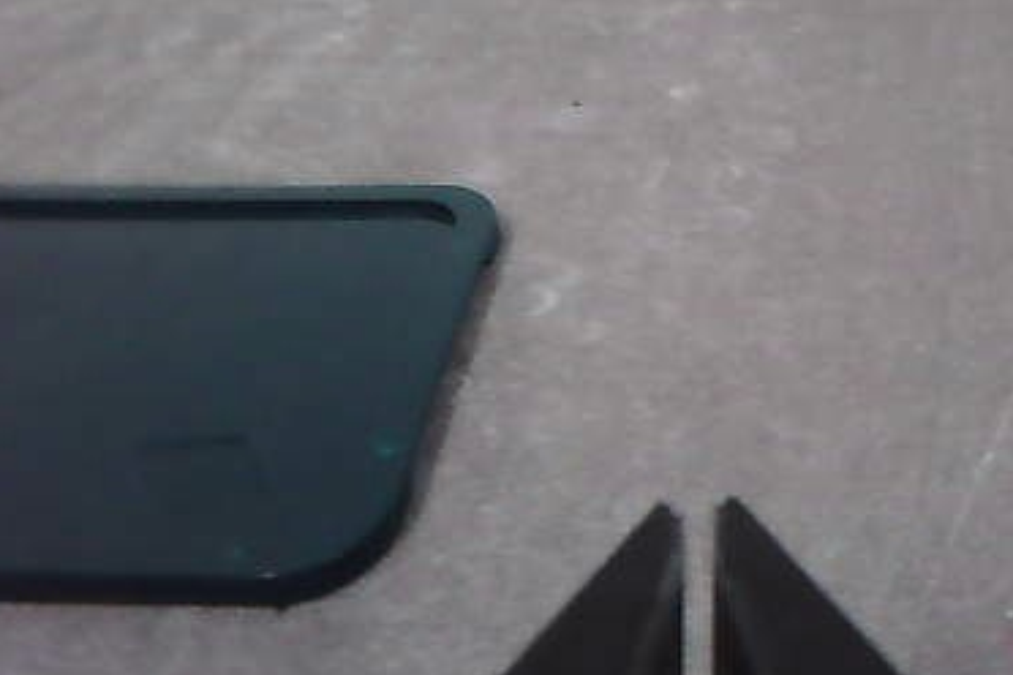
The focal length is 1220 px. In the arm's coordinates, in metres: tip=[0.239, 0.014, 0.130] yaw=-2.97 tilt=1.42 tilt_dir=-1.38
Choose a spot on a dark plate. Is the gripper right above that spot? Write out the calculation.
Dark plate: at (102, 376)
Where the gripper would land: below the picture
Error right in the picture: about -0.166 m
Error up in the picture: about 0.173 m
Picture right, in the arm's axes = (cos(yaw), sin(yaw)) = (cos(-2.97), sin(-2.97)) = (-0.985, -0.171)
Picture up, in the arm's axes = (-sin(yaw), cos(yaw)) = (0.171, -0.985)
Move = error right * picture right + error up * picture up = -0.166 * (-0.985, -0.171) + 0.173 * (0.171, -0.985) = (0.193, -0.142) m
Goal = tip + move = (0.239, 0.014) + (0.193, -0.142) = (0.432, -0.128) m
Length of the move = sqrt(0.193^2 + (-0.142)^2) = 0.240 m
Lined up (within 0.02 m)? 0.240 >= 0.02, so no
